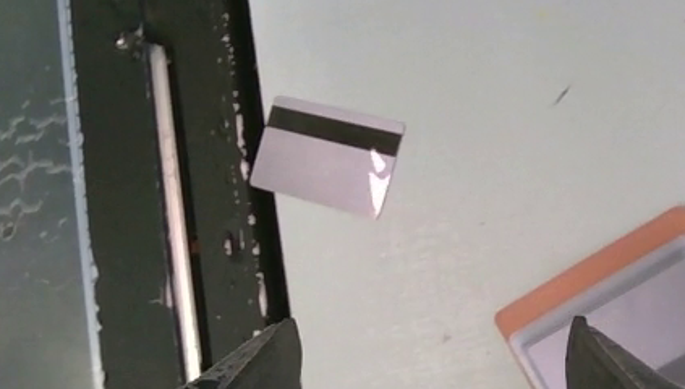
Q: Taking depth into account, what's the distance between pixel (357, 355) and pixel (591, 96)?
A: ~179 millimeters
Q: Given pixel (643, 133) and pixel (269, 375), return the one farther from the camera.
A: Pixel (643, 133)
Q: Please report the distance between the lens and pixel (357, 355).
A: ~369 millimeters
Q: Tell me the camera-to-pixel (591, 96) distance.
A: ~334 millimeters
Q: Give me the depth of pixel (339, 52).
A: ~405 millimeters
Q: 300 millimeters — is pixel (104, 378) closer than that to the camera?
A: No
